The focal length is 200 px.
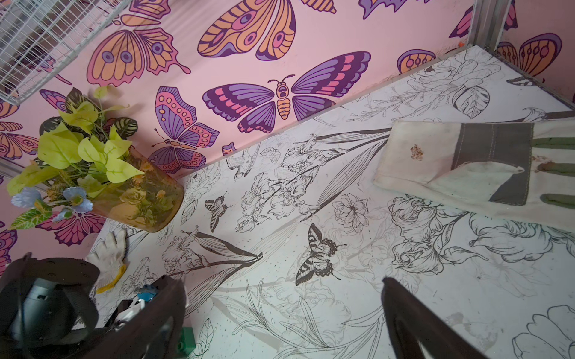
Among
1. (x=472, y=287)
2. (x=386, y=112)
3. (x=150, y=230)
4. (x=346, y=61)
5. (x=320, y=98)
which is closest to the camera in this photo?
(x=472, y=287)

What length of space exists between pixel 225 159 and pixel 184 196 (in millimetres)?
149

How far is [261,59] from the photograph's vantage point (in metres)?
0.421

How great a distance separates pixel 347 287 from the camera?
0.268 m

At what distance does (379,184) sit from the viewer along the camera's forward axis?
1.023 feet

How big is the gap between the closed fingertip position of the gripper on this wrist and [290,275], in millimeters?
236

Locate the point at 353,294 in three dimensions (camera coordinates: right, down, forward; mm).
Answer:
(92, 144, 262)

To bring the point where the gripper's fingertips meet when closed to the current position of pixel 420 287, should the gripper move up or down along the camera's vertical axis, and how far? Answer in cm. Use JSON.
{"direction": "down", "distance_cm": 7.1}

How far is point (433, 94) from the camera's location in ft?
1.174

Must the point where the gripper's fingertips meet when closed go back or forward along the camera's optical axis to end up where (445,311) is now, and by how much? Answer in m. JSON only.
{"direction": "forward", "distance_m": 0.120}

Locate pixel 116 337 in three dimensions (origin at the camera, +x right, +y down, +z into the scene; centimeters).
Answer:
(-5.2, 4.8, 6.3)

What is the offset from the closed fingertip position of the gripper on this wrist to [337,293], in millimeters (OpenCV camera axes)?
(73, 97, 175)

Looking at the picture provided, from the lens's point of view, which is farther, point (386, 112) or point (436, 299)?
point (386, 112)

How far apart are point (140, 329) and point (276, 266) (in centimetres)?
28.1

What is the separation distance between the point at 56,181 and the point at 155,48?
32.9cm

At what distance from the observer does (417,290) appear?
0.234 meters

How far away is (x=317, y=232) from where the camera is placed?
328 mm

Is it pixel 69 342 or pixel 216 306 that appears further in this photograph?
pixel 216 306

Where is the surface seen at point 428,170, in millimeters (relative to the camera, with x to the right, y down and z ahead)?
(209, -7, 290)

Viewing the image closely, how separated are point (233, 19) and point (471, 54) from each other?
1.438 feet

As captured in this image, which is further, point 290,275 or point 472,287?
point 290,275

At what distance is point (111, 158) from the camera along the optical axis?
355 millimetres

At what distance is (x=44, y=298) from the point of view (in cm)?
19.4

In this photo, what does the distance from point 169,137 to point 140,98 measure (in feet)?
0.362

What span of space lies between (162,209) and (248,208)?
24.4 cm

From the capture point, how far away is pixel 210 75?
1.449 feet

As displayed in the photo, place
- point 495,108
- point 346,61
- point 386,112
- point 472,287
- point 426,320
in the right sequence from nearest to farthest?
point 426,320
point 472,287
point 495,108
point 386,112
point 346,61
